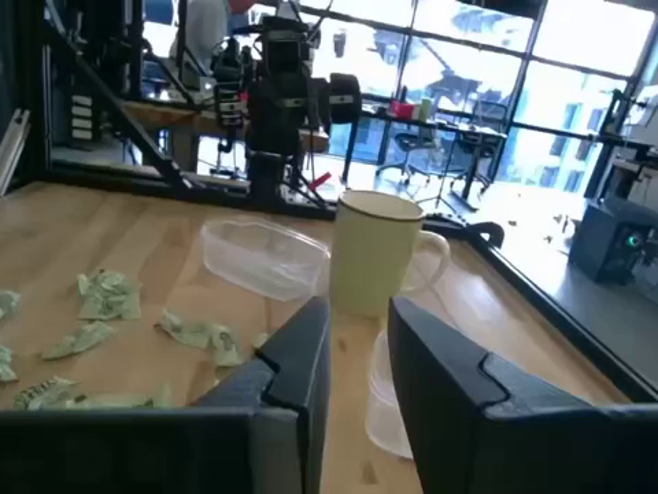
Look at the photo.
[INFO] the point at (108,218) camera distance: 60.6 cm.
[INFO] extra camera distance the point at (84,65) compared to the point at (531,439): 61.3 cm.
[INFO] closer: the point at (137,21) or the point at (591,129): The point at (137,21).
